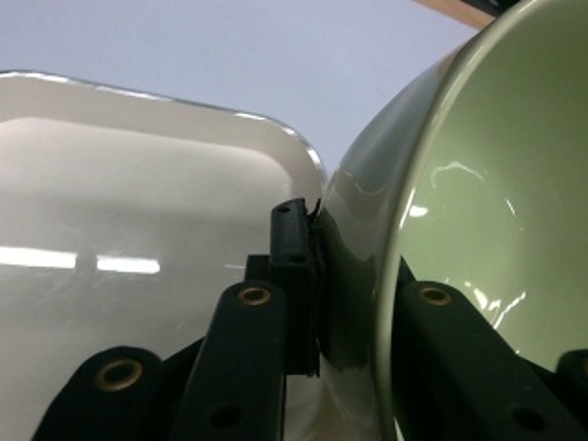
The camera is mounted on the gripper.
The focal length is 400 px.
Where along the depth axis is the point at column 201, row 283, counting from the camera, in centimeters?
roughly 15.9 centimeters
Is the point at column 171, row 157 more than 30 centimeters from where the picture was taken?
no
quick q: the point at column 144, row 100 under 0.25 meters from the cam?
yes
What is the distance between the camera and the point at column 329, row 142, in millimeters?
roughly 235 millimeters
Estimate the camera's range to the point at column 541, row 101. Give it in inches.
roughly 5.0 inches
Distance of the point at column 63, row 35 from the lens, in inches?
roughly 7.2 inches
